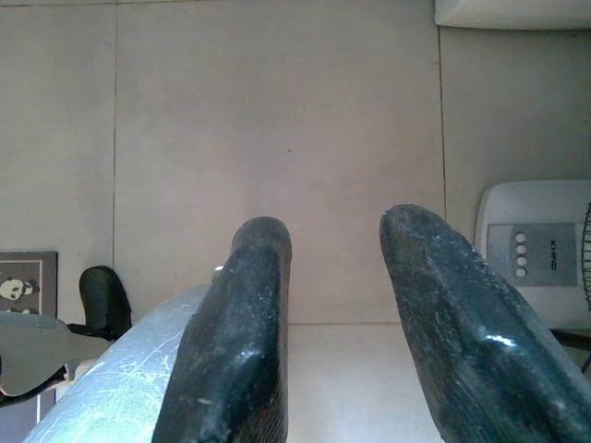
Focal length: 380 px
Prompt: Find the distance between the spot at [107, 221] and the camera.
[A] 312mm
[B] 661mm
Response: [B] 661mm

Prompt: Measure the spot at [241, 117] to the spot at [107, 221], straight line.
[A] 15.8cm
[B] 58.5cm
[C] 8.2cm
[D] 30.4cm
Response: [D] 30.4cm

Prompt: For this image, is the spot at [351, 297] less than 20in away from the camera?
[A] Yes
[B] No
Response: [B] No

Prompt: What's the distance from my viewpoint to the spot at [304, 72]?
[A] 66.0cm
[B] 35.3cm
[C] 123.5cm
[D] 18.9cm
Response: [A] 66.0cm

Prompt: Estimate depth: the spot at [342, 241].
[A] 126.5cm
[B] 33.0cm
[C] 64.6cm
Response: [C] 64.6cm

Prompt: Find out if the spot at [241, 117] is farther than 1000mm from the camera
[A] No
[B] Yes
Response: [A] No

